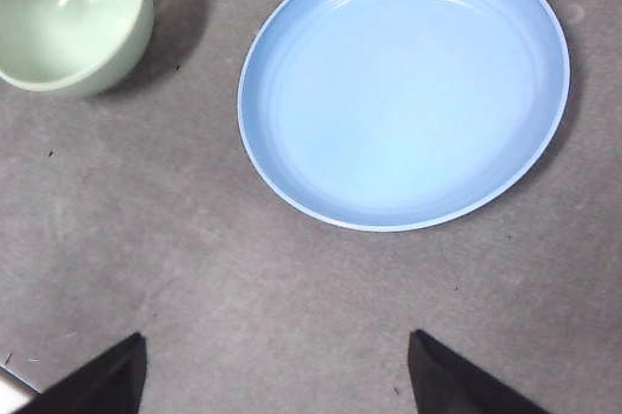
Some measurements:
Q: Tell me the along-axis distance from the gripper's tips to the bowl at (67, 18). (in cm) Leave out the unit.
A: 37.2
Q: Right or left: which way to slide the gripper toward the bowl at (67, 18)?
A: left
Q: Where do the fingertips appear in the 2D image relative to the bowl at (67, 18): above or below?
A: below
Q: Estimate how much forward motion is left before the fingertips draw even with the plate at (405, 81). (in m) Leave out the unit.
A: 0.261
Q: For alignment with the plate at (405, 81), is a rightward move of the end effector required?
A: yes
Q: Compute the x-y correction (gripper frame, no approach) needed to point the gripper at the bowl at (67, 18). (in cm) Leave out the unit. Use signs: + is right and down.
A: -17.3, -7.0
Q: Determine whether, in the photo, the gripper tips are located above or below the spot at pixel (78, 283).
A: below
